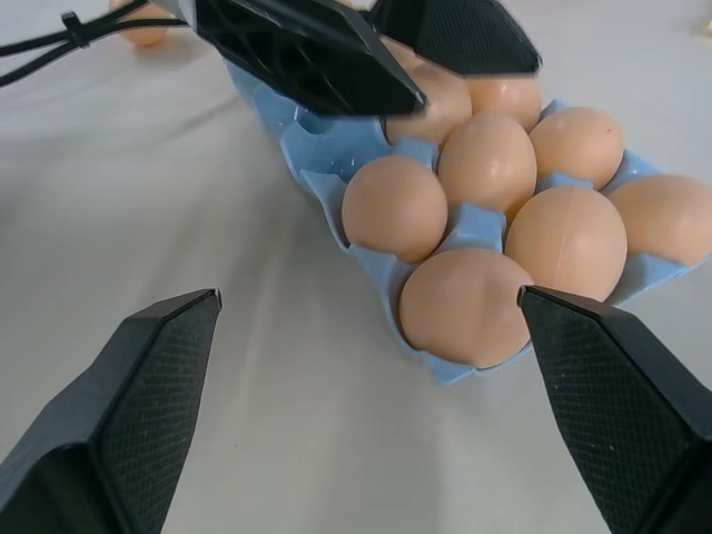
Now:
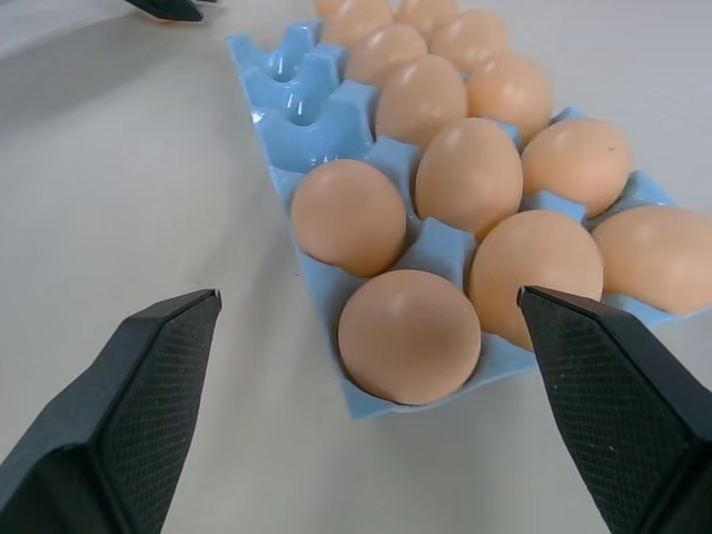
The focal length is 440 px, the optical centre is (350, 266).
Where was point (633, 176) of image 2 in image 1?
[624, 154]
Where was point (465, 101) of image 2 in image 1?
[469, 100]
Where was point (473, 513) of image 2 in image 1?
[546, 462]
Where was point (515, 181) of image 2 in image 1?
[531, 166]
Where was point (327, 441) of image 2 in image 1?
[400, 418]
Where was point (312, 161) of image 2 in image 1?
[332, 163]
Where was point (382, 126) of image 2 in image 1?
[395, 129]
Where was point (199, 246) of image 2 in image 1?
[233, 257]
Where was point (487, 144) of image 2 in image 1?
[504, 134]
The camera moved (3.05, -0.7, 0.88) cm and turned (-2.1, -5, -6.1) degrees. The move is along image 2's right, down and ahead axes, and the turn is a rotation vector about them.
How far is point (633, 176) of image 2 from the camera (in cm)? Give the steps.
Same point in image 1: (624, 154)
Lens distortion: small
Corrected for the turn = (624, 154) rotated by (2.1, 5, 6.1) degrees = (696, 163)
Shift in x = 696 - 633 = 63 px
Pixels from centre = 696 - 350 = 346 px
Depth = (focal length * move right - pixels from centre * move ahead) / shift = (440 * 3.05 - 346 * 0.88) / 63 = (1342 - 304.48) / 63 = 1037.52 / 63 = 16.5 cm
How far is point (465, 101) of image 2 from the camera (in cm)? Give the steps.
Same point in image 1: (469, 100)
Lens distortion: small
Corrected for the turn = (469, 100) rotated by (2.1, 5, 6.1) degrees = (532, 92)
Shift in x = 532 - 465 = 67 px
Pixels from centre = 532 - 350 = 182 px
Depth = (focal length * move right - pixels from centre * move ahead) / shift = (440 * 3.05 - 182 * 0.88) / 67 = (1342 - 160.16) / 67 = 1181.84 / 67 = 17.6 cm
